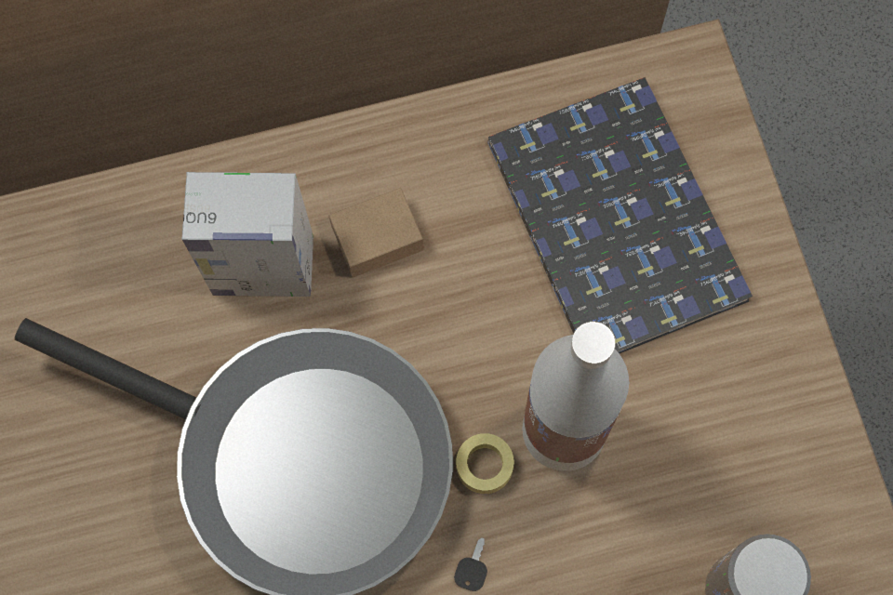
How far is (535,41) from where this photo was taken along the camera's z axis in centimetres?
165.1

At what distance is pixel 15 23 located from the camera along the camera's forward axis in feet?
4.372

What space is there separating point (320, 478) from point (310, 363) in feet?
0.346

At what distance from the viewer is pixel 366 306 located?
4.456ft

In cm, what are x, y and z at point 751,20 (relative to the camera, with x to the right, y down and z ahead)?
(51.8, -47.1, 248.5)

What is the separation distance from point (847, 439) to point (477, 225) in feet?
1.284

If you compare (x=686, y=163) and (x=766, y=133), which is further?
(x=766, y=133)

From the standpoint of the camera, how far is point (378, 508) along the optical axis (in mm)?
1299

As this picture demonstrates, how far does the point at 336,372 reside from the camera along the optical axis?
1.336 m

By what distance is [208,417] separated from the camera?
1301 millimetres

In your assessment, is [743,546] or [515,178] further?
[515,178]

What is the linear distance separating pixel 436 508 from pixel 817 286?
125.6 centimetres

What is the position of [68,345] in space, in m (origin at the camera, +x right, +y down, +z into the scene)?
(-0.332, 0.042, 1.280)

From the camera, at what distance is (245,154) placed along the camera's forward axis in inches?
55.26

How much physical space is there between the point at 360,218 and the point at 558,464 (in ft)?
0.950

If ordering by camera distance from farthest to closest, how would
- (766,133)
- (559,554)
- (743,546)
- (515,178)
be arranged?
1. (766,133)
2. (515,178)
3. (559,554)
4. (743,546)

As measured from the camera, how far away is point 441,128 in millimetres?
1410
